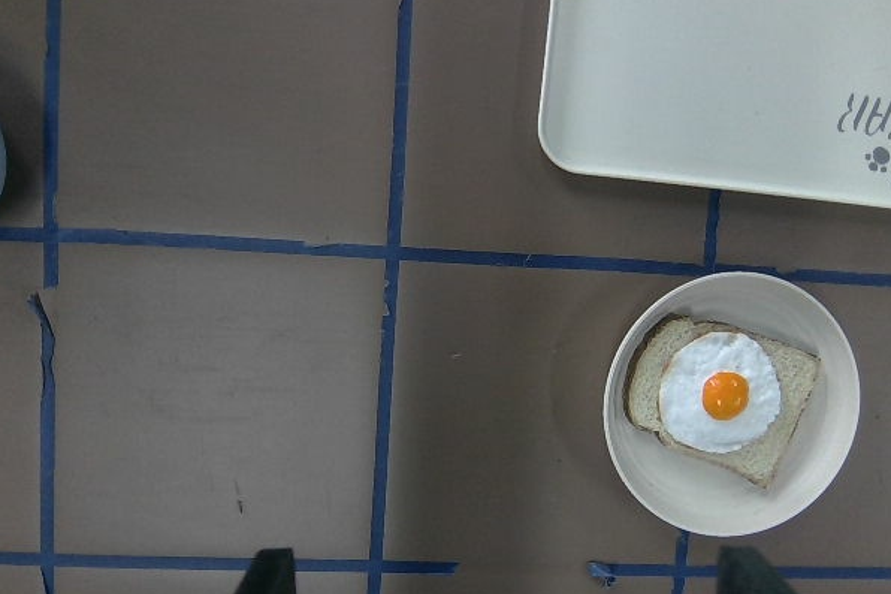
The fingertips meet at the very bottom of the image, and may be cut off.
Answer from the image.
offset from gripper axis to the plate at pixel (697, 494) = 18.2 cm right, 12.0 cm down
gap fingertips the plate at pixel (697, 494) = 42.5 cm
